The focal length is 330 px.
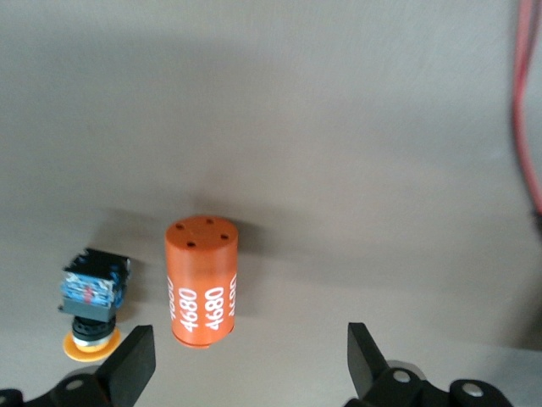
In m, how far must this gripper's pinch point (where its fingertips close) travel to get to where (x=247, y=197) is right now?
0.089

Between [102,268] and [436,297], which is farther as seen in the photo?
[436,297]

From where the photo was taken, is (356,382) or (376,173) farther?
(376,173)

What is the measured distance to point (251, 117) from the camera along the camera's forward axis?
0.197 m

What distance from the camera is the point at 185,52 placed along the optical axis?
0.595 ft

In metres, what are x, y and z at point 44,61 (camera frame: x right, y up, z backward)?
(-0.130, 0.083, -0.185)

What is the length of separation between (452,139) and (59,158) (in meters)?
0.249

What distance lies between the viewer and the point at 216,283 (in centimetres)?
20.4

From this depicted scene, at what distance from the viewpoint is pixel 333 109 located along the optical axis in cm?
19.3

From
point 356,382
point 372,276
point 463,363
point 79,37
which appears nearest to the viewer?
point 356,382

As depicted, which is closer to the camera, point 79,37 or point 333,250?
point 79,37

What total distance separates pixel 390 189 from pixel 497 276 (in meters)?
0.115

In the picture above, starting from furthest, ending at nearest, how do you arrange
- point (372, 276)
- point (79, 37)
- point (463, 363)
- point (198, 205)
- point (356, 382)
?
point (463, 363) → point (372, 276) → point (198, 205) → point (79, 37) → point (356, 382)

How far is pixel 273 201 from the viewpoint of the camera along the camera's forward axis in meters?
0.221

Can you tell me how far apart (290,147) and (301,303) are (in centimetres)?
12.6

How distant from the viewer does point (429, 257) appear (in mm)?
238

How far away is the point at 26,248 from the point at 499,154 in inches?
13.17

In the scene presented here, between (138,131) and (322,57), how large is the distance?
4.65 inches

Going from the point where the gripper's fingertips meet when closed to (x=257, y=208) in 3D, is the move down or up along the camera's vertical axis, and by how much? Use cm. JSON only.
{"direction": "up", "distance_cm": 6.2}

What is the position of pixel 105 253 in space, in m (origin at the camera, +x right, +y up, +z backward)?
(-0.125, -0.035, -0.242)

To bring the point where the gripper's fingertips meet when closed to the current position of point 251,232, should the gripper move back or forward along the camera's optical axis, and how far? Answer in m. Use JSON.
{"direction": "forward", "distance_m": 0.068}

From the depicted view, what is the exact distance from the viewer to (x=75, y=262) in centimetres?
22.6

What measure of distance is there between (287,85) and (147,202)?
0.396 feet

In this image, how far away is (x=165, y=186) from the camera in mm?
219

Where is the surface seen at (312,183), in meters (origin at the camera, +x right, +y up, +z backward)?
(0.025, 0.015, -0.215)

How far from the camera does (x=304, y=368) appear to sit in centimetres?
29.3

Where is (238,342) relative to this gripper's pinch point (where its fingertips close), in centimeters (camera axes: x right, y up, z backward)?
(-2.0, -5.3, -11.6)
